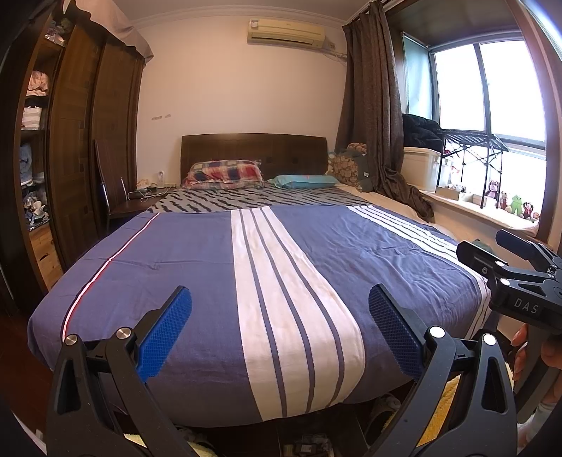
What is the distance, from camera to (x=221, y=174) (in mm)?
1669

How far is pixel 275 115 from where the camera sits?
78.35 inches

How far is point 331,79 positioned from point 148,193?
219.9cm

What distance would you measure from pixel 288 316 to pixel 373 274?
0.811ft

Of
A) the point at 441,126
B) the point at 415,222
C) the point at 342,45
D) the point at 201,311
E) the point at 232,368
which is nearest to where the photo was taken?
the point at 232,368

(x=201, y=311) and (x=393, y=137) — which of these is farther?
(x=393, y=137)

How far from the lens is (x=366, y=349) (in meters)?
0.31

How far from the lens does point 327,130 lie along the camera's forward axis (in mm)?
2131

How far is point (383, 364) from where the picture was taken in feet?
1.04

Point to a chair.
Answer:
(115,196)

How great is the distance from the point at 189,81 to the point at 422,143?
7.247 feet

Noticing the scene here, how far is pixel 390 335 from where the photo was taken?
0.277 ft

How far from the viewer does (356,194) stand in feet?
5.32

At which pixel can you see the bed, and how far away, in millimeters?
[196, 267], 524 millimeters

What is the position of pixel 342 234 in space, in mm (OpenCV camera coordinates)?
(226, 23, 776)

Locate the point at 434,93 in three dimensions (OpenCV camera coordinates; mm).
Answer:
(1611, -1412, 1515)

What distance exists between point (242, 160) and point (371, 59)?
1520mm

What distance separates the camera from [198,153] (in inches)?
74.57

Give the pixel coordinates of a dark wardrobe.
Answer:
[87,139]

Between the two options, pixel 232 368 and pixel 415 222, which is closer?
pixel 232 368
